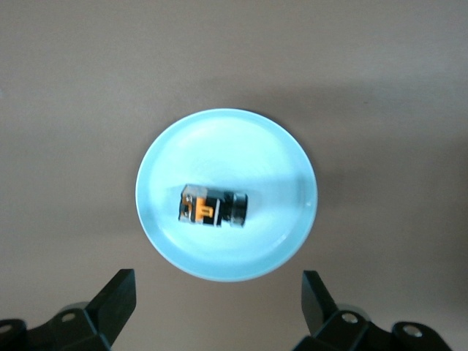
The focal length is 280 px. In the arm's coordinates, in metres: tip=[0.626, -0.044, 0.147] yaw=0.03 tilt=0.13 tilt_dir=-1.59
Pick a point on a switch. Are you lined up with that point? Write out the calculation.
Switch: pixel (213, 208)
Going straight down, the gripper lands at: (226, 214)
Error right in the image ≈ -0.012 m
Error up in the image ≈ 0.009 m
Image right, in the arm's axes = (cos(yaw), sin(yaw)) = (cos(0.03), sin(0.03)) = (1.000, 0.030)
Image up, in the arm's axes = (-sin(yaw), cos(yaw)) = (-0.030, 1.000)
Move = error right × image right + error up × image up = -0.012 × (1.000, 0.030) + 0.009 × (-0.030, 1.000) = (-0.012, 0.009) m
Target = tip + move = (0.626, -0.044) + (-0.012, 0.009) = (0.614, -0.035) m
Distance to move = √((-0.012)² + 0.009²) = 0.015 m
Lined up (within 0.02 m)? 0.015 < 0.02, so yes
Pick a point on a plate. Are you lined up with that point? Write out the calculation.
Plate: pixel (286, 167)
Going straight down, the gripper lands at: (226, 214)
Error right in the image ≈ 0.061 m
Error up in the image ≈ 0.042 m
Image right, in the arm's axes = (cos(yaw), sin(yaw)) = (cos(0.03), sin(0.03)) = (1.000, 0.030)
Image up, in the arm's axes = (-sin(yaw), cos(yaw)) = (-0.030, 1.000)
Move = error right × image right + error up × image up = 0.061 × (1.000, 0.030) + 0.042 × (-0.030, 1.000) = (0.060, 0.044) m
Target = tip + move = (0.626, -0.044) + (0.060, 0.044) = (0.686, 0.000) m
Distance to move = √(0.060² + 0.044²) = 0.074 m
Lined up (within 0.02 m)? 0.074 ≥ 0.02, so no
